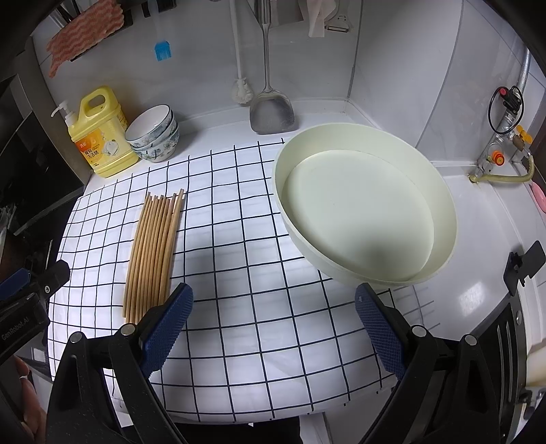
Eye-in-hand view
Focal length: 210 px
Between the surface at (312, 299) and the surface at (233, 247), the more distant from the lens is the surface at (233, 247).
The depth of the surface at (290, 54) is 33.8 centimeters.
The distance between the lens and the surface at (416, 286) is 25.6 centimeters.
